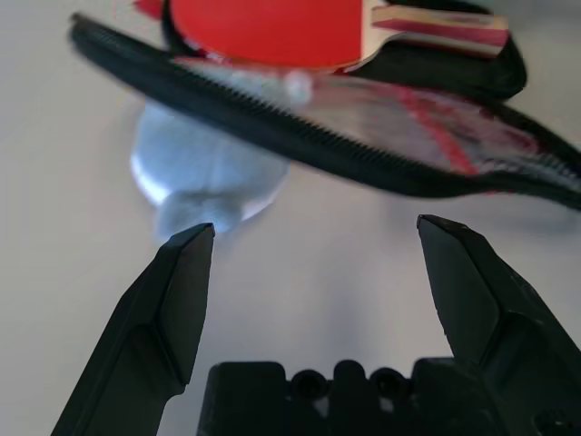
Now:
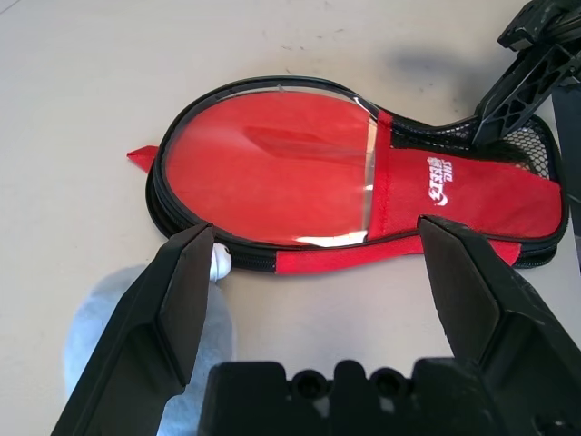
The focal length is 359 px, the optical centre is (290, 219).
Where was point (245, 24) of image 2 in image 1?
out of view
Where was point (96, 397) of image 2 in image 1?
on the gripper
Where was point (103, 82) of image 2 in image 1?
out of view
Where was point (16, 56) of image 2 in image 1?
out of view
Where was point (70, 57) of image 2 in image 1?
out of view
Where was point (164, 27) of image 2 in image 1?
out of view
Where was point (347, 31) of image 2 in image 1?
out of view
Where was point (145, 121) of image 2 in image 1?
out of view
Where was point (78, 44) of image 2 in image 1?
out of view
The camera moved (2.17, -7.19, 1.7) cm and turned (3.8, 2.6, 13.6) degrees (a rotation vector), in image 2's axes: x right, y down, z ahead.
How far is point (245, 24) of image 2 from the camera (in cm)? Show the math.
Match in image 1: out of view, so can't triangulate
Estimated depth ~ 37.7 cm
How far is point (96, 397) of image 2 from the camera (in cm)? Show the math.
Match in image 1: it moves with the camera, so can't triangulate
Estimated depth ~ 6.2 cm
